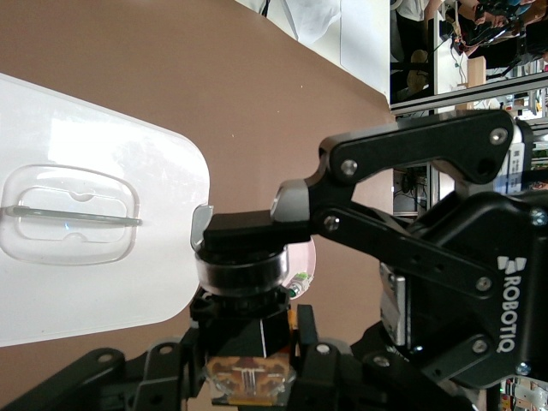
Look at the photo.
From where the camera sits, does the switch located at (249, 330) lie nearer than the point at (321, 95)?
yep
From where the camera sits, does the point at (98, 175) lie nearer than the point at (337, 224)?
nope
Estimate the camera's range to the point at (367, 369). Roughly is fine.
11 cm
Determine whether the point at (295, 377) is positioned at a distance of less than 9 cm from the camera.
nope
